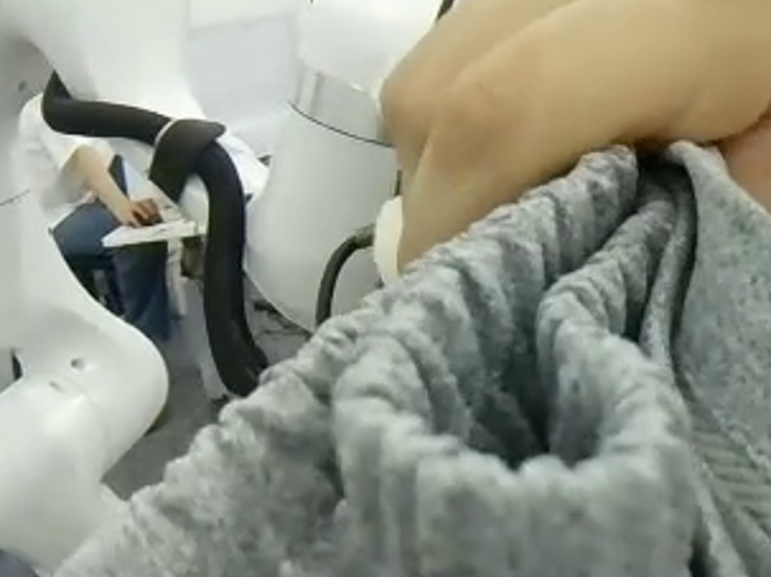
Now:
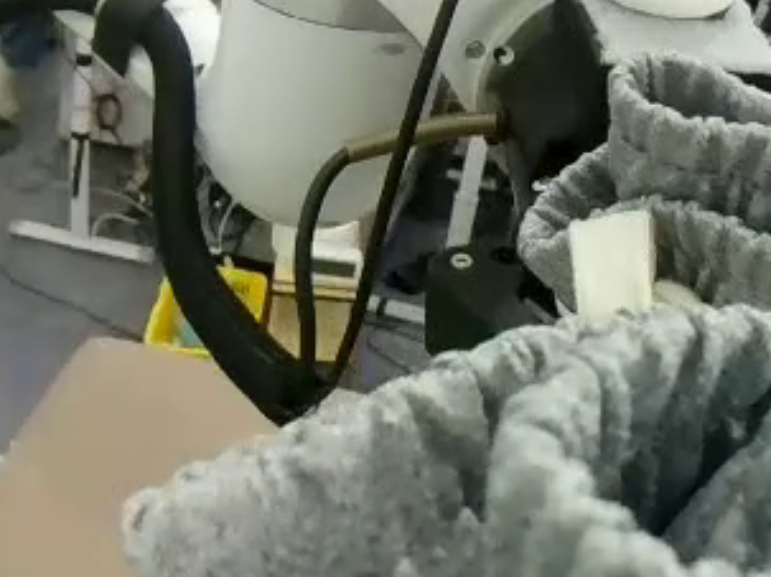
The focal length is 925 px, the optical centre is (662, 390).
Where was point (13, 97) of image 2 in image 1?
hidden
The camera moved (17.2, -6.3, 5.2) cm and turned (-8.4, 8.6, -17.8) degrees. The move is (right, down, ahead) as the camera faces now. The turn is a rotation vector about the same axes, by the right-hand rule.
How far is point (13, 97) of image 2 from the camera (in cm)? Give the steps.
Same point in image 1: hidden, so can't triangulate
Depth ≈ 240.4 cm
